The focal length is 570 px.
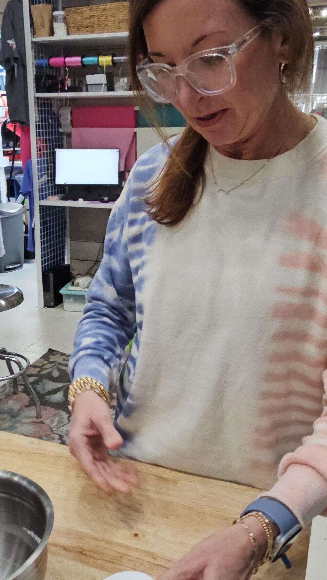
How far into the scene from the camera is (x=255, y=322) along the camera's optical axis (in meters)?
0.89

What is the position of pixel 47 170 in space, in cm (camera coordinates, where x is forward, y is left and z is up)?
(375, 77, 78)

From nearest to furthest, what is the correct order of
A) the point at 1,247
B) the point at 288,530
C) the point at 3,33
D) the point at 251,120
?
1. the point at 288,530
2. the point at 251,120
3. the point at 3,33
4. the point at 1,247

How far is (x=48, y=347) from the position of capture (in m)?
3.72

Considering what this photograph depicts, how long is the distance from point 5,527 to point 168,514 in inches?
8.8

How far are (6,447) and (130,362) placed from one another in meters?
0.26

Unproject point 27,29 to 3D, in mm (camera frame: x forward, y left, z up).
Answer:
(3474, 822, 1557)

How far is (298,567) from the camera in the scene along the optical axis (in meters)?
0.73

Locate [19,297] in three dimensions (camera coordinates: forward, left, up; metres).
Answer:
(2.95, 0.75, -0.05)

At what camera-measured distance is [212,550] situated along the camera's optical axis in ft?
2.02

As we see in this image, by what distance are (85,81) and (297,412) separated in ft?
11.0

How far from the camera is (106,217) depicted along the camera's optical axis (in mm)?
4050

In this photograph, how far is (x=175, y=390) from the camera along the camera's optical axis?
3.20ft

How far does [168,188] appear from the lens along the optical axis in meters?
0.95

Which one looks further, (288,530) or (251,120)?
(251,120)

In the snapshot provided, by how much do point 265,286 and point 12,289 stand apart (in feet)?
7.79

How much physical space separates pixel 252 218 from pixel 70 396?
41 cm

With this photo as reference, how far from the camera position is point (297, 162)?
2.87 ft

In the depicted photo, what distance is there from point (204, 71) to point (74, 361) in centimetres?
53

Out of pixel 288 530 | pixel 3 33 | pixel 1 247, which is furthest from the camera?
pixel 1 247

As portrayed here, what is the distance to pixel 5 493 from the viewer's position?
710 millimetres

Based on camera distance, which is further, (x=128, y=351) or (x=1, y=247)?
(x=1, y=247)

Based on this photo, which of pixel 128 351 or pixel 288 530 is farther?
pixel 128 351
